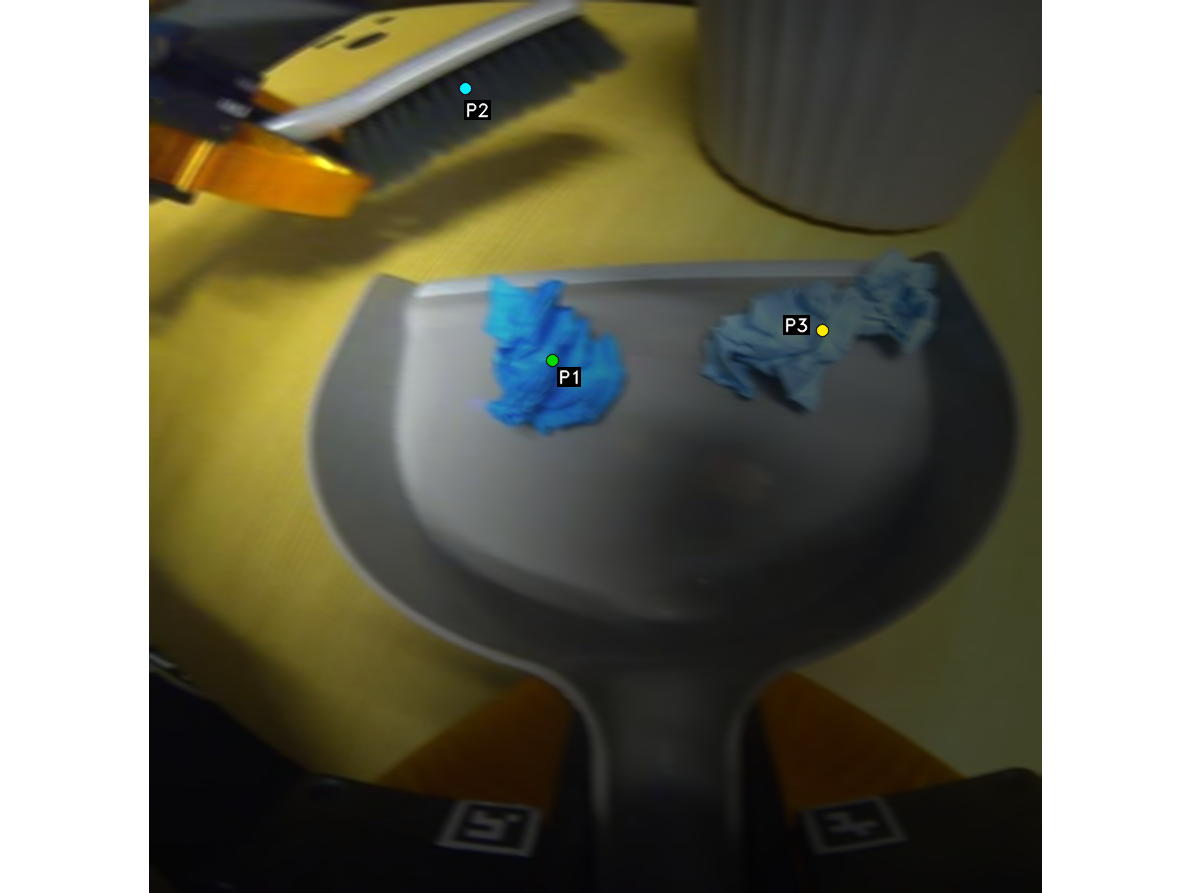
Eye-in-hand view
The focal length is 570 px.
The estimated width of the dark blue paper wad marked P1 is 4 cm.
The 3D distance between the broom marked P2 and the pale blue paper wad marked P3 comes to 18 cm.
